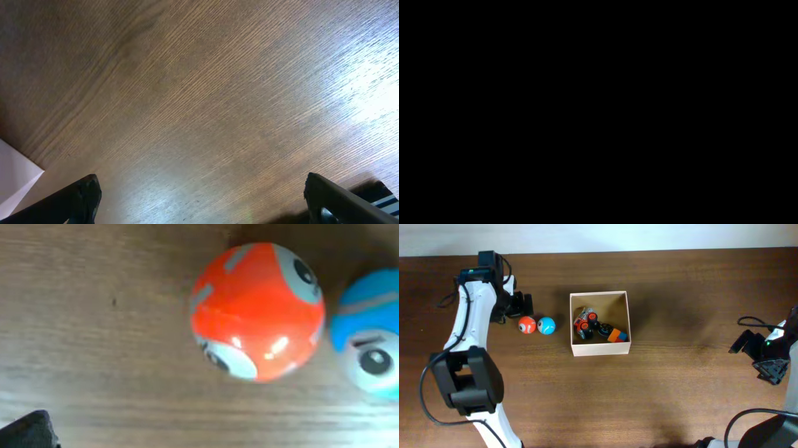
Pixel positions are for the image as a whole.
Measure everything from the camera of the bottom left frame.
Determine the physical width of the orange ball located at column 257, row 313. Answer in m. Just about 0.054 m.
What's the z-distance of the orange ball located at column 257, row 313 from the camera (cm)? I'd estimate 14.4 cm.
